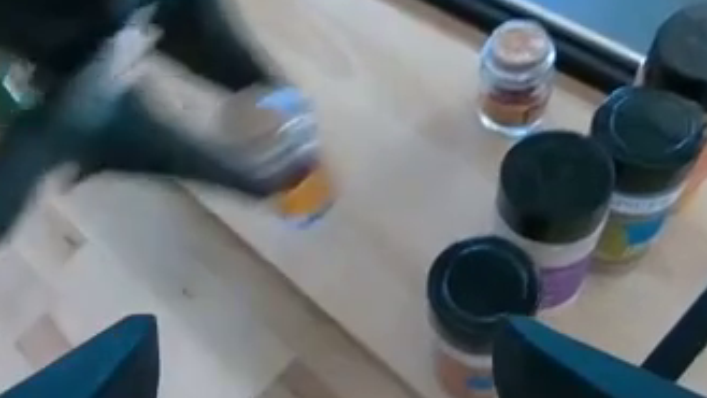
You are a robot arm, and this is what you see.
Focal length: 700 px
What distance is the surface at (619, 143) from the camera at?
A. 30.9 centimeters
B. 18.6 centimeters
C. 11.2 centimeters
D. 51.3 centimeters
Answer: A.
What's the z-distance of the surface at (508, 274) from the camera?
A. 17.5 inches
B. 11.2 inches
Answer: B.
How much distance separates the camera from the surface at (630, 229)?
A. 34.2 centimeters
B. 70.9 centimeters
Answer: A.
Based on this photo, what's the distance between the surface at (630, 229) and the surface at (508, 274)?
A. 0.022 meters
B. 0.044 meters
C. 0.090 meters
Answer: C.
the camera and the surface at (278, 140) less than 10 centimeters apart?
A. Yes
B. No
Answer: B.
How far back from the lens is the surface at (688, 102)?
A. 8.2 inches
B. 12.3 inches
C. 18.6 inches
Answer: B.
